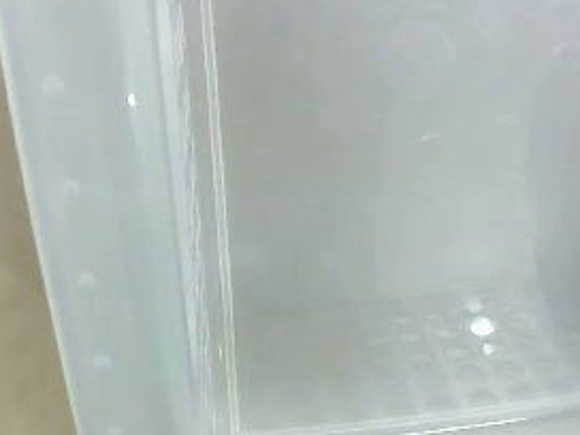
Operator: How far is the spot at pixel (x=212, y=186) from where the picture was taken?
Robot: around 16.1 cm
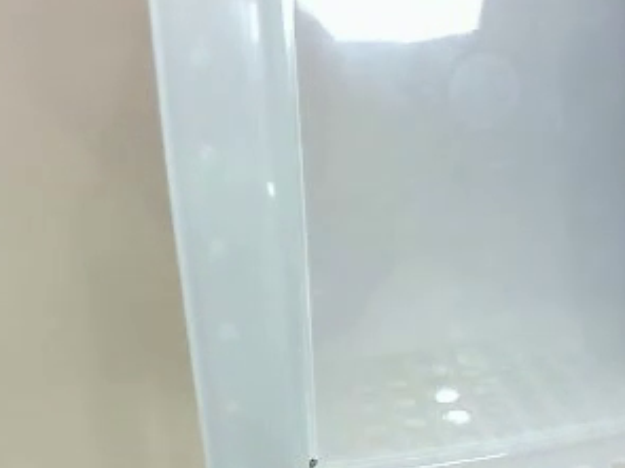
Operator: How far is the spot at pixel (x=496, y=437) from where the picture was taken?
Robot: around 22.4 cm
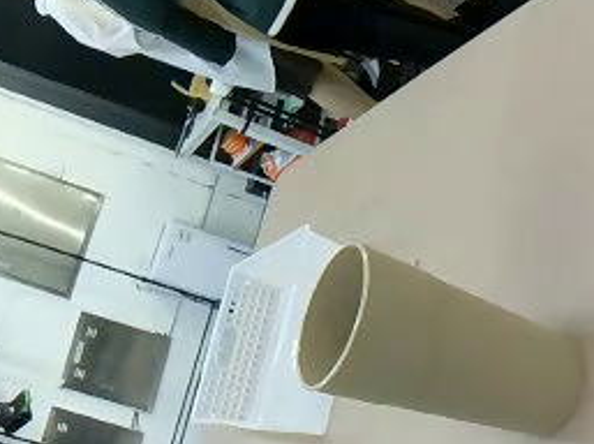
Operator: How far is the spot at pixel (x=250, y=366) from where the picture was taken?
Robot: around 104.0 cm
